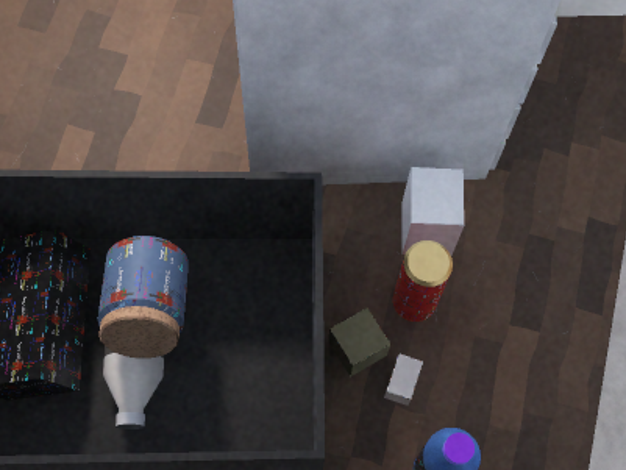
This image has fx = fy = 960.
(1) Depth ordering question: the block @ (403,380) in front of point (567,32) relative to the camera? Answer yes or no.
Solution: yes
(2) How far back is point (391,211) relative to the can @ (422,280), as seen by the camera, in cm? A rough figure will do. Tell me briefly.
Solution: Around 18 centimetres, I think.
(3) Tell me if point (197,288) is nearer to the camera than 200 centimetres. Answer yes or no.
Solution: yes
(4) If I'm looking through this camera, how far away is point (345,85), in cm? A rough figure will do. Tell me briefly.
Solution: Somewhere near 99 centimetres.
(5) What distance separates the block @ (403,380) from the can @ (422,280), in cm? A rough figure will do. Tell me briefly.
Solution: About 13 centimetres, straight-line.
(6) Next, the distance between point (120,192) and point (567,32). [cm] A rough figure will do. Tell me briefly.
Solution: They're about 65 centimetres apart.
